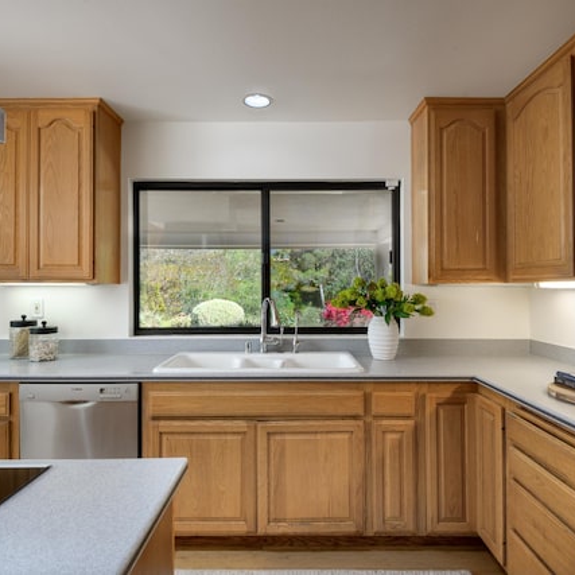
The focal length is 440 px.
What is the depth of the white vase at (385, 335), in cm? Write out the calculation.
Edge pixels: (383, 316), (383, 360)
Real size ~ 25.1 cm
Size in the image = 360 - 316 = 44 px
Distance from the camera = focal length * real size / size in the image = 440 * 25.1 / 44 = 251.0 cm
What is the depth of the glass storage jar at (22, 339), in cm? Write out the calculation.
Edge pixels: (25, 314), (13, 358)
Real size ~ 26.2 cm
Size in the image = sqrt((25 - 13)**2 + (358 - 314)**2) = 46 px
Distance from the camera = focal length * real size / size in the image = 440 * 26.2 / 46 = 250.6 cm
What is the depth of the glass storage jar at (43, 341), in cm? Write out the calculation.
Edge pixels: (44, 321), (44, 361)
Real size ~ 22.4 cm
Size in the image = 361 - 321 = 40 px
Distance from the camera = focal length * real size / size in the image = 440 * 22.4 / 40 = 246.4 cm
